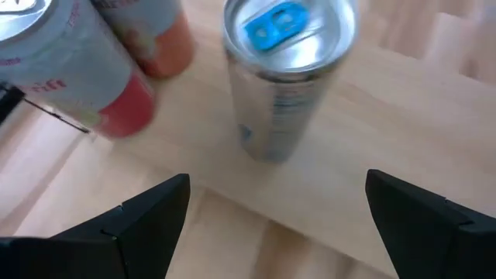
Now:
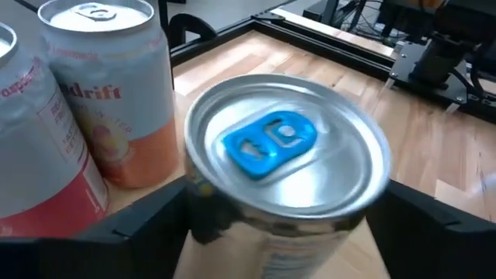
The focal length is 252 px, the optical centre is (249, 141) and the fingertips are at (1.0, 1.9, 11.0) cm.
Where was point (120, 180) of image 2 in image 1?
[155, 71]
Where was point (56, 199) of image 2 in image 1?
[125, 93]
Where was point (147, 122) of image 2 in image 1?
[162, 17]
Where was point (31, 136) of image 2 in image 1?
[97, 49]
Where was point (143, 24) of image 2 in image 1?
out of view
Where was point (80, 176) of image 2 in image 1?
[133, 74]
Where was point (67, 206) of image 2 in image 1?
[134, 97]
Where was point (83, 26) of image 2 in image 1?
out of view
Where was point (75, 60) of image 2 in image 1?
out of view
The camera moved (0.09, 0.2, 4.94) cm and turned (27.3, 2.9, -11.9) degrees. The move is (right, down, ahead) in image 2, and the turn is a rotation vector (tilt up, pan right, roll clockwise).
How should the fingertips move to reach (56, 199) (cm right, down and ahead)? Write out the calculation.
Same point in image 1: (125, 93)
Lens distortion: small
Corrected for the turn = (125, 93) rotated by (-27.3, -2.9, 11.9) degrees = (109, 188)
Parallax in x = 109 - 56 = 53 px
Pixels from centre = 109 - 249 = -140 px
Depth = (focal length * move right - pixels from centre * move ahead) / parallax = (252 * 0.09 - (-140) * 4.94) / 53 = (22.68 - (-691.6)) / 53 = 714.28 / 53 = 13.5 cm
Right of the camera: about -10.5 cm
Down from the camera: about 3.2 cm
Offset = (right, down, depth) - fingertips = (-10.5, 3.2, 13.5) - (1.0, 1.9, 11.0) = (-11.5, 1.3, 2.5) cm
Between the fingers? no
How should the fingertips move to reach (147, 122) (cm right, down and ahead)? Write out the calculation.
Same point in image 1: (162, 17)
Lens distortion: small
Corrected for the turn = (162, 17) rotated by (-27.3, -2.9, 11.9) degrees = (172, 130)
Parallax in x = 172 - 147 = 25 px
Pixels from centre = 172 - 249 = -77 px
Depth = (focal length * move right - pixels from centre * move ahead) / parallax = (252 * 0.09 - (-77) * 4.94) / 25 = (22.68 - (-380.38)) / 25 = 403.06 / 25 = 16.1 cm
Right of the camera = (x - centre x) * depth / focal length = (147 - 249) * 16.1 / 252 = -6.5 cm
Down from the camera = (y - centre y) * depth / focal length = (122 - 141) * 16.1 / 252 = -1.2 cm
Offset = (right, down, depth) - fingertips = (-6.5, -1.2, 16.1) - (1.0, 1.9, 11.0) = (-7.5, -3.1, 5.1) cm
Between the fingers? no
